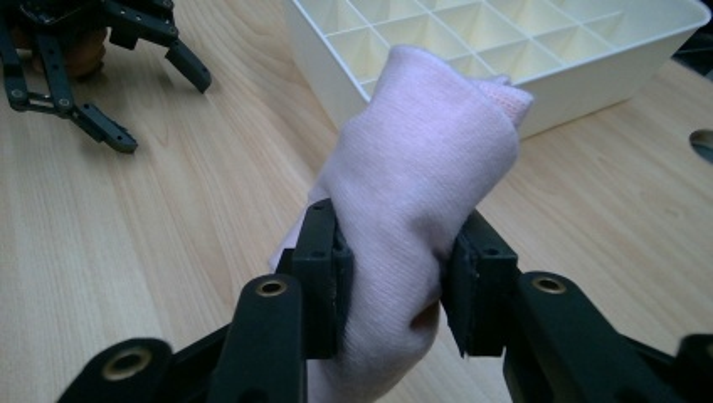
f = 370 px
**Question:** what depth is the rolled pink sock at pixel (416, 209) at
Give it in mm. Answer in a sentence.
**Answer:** The rolled pink sock at pixel (416, 209) is at a depth of 74 mm.

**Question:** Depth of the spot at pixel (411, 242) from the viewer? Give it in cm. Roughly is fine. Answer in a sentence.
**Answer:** The spot at pixel (411, 242) lies at roughly 8 cm from the camera.

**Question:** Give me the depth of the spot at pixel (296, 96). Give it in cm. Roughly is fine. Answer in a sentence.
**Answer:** Relative to the camera, the spot at pixel (296, 96) sits at a depth of 32 cm.

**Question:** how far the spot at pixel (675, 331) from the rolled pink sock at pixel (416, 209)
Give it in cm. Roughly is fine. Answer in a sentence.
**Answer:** The rolled pink sock at pixel (416, 209) lies at a distance from the spot at pixel (675, 331) of about 24 cm.

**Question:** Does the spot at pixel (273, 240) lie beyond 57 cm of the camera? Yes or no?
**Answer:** No

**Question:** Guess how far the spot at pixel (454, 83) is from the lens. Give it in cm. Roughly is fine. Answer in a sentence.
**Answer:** The distance between the lens and the spot at pixel (454, 83) is 7 cm.

